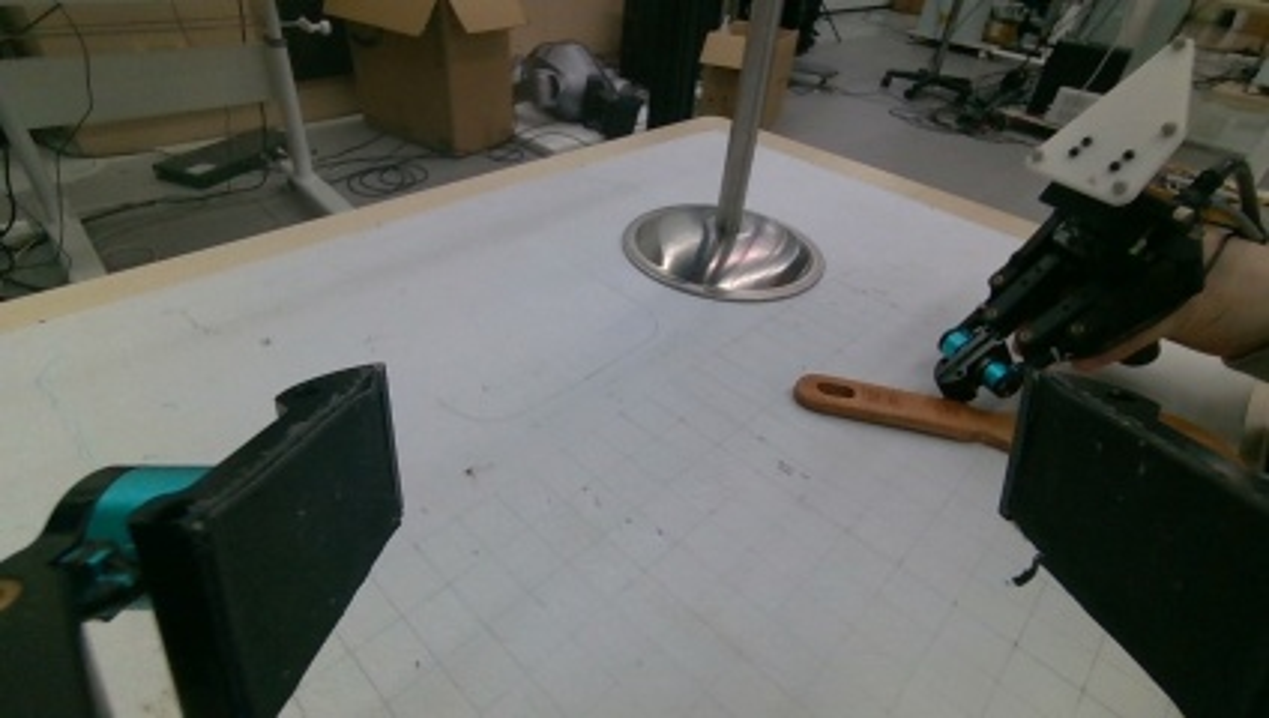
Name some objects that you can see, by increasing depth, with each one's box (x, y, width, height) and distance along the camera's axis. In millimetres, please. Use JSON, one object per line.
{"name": "wooden spatula", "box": [793, 374, 449, 90], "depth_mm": 345}
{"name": "metal pole stand", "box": [623, 0, 200, 302], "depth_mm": 472}
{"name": "cardboard box", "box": [326, 0, 201, 156], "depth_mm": 2178}
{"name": "cardboard box", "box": [697, 21, 99, 108], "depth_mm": 2616}
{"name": "black office chair", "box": [880, 0, 93, 102], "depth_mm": 3452}

